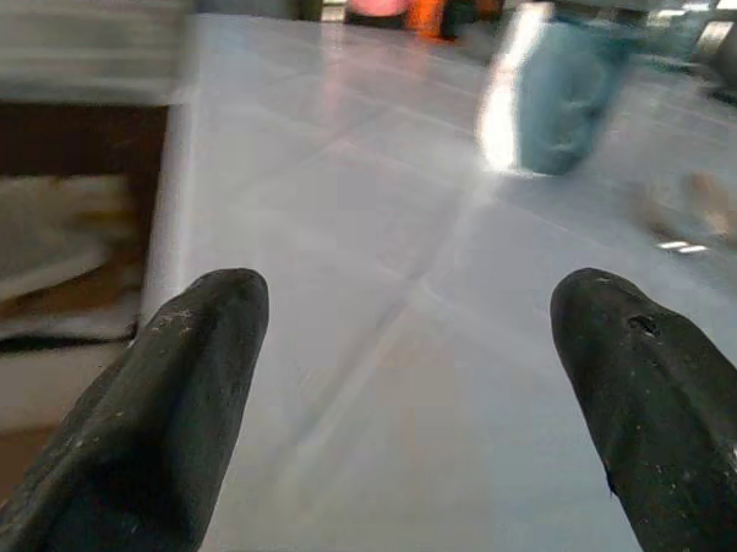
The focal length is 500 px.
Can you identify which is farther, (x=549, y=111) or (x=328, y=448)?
(x=549, y=111)

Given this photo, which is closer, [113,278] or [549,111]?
[549,111]

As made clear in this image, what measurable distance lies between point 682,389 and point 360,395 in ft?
0.348

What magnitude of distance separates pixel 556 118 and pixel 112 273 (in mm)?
836

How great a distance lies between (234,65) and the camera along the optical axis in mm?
469

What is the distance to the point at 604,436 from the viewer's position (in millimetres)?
80

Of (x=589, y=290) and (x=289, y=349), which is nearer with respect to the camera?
(x=589, y=290)

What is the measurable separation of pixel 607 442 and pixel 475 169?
26.8cm

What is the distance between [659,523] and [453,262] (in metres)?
0.168

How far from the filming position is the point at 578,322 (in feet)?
0.293

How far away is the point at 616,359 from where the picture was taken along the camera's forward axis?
0.076m

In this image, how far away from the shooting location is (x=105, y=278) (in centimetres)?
88.6

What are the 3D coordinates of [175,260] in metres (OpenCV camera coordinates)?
(-0.080, -0.007, 0.208)

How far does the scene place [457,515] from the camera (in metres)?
0.127

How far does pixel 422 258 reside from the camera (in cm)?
22.8

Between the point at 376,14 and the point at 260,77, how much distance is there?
0.314 m

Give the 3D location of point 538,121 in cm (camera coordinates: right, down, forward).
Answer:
(10.4, -9.5, 30.0)

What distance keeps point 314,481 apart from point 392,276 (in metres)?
0.102

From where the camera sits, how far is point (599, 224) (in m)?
0.282

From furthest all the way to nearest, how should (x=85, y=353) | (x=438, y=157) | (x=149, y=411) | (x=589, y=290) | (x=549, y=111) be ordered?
1. (x=85, y=353)
2. (x=438, y=157)
3. (x=549, y=111)
4. (x=589, y=290)
5. (x=149, y=411)

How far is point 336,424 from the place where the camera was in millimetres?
147

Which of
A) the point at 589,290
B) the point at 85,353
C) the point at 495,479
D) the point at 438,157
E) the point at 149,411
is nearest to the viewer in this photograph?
the point at 149,411

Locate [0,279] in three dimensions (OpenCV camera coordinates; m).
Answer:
(-0.608, 0.006, 0.825)
